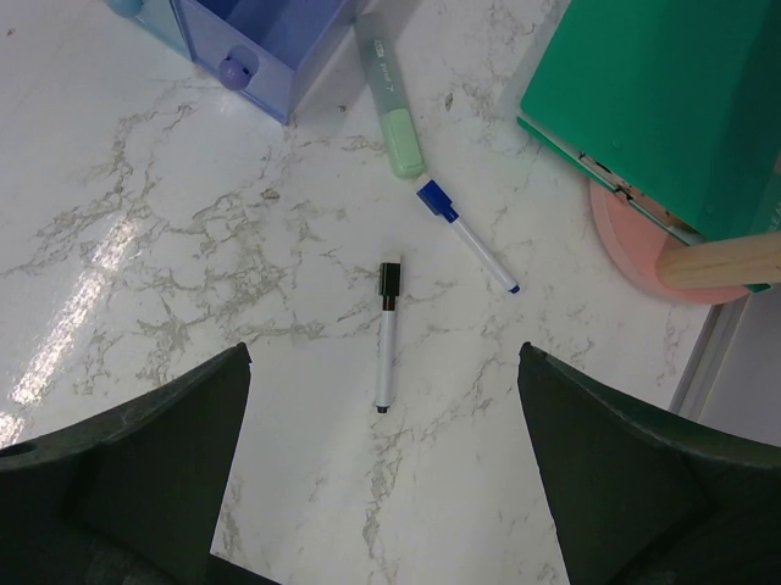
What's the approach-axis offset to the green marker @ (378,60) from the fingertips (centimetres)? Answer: 26.8 cm
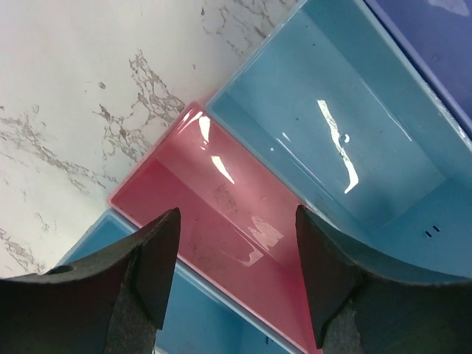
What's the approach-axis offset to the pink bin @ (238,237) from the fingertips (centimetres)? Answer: 2.9 cm
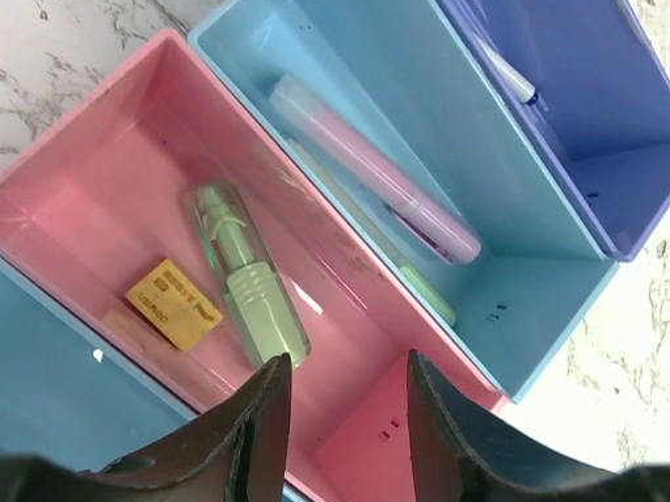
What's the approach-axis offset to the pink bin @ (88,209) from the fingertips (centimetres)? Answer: 7.2 cm
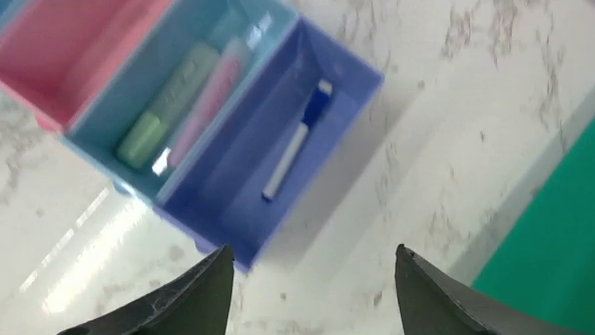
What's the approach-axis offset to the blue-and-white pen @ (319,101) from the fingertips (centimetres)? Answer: 19.6 cm
